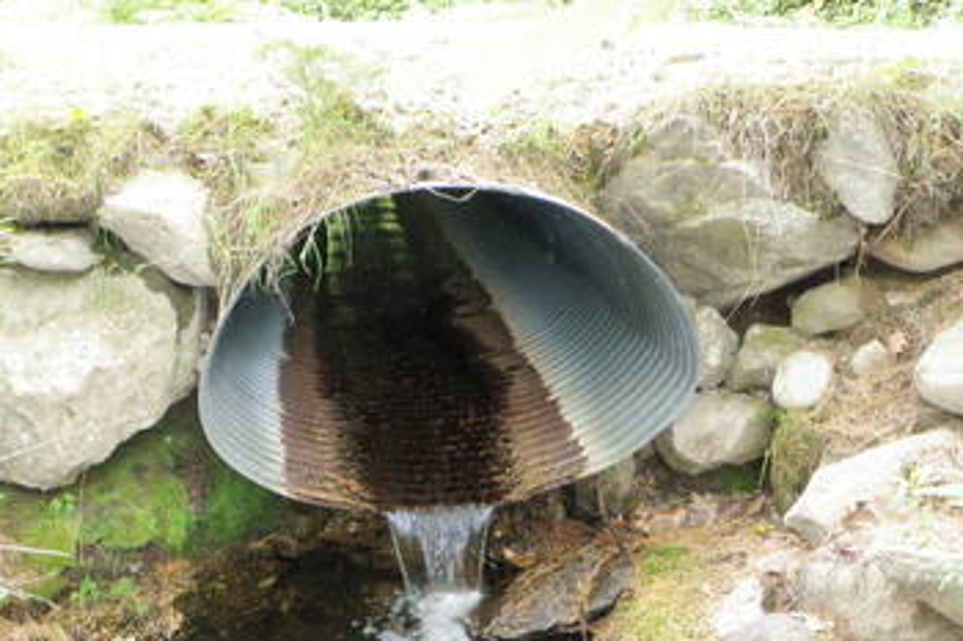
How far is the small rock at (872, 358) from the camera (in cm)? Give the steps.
Edge pixels: (850, 370), (887, 346)
True size: about 15.1 cm
Size in pixels = sqrt((887 - 850)^2 + (370 - 346)^2) = 44 px
Focal length: about 890 px
Depth = focal length * true size / size in pixels = 890 * 15.1 / 44 = 305.4 cm
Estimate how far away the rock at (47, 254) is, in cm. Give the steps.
Edge pixels: (4, 256), (100, 256)
True size: about 29.7 cm
Size in pixels = 100 - 4 = 96 px
Depth = focal length * true size / size in pixels = 890 * 29.7 / 96 = 275.3 cm
